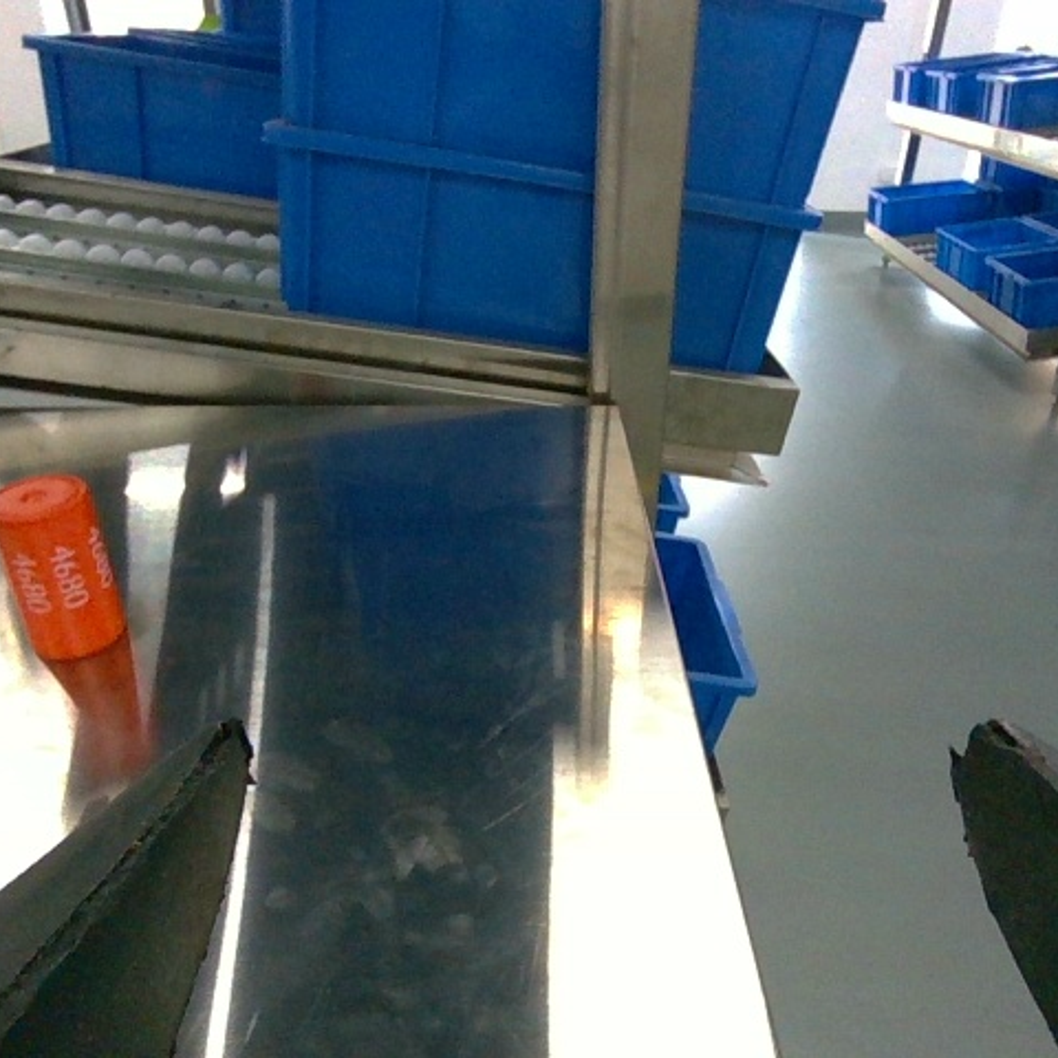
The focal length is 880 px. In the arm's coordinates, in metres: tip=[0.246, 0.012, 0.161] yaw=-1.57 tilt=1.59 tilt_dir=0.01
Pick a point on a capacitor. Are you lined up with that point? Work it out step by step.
Capacitor: at (62, 569)
Spot straight below the gripper: below the image
Offset right in the image ≈ -0.234 m
Offset up in the image ≈ 0.282 m
Image right, in the arm's axes = (cos(yaw), sin(yaw)) = (cos(-1.57), sin(-1.57)) = (0.001, -1.000)
Image up, in the arm's axes = (-sin(yaw), cos(yaw)) = (1.000, 0.001)
Move = offset right · image right + offset up · image up = -0.234 · (0.001, -1.000) + 0.282 · (1.000, 0.001) = (0.282, 0.234) m
Target = tip + move = (0.246, 0.012) + (0.282, 0.234) = (0.528, 0.246) m
Distance to move = √(0.282² + 0.234²) = 0.366 m
Lined up (within 0.02 m)? 0.366 ≥ 0.02, so no
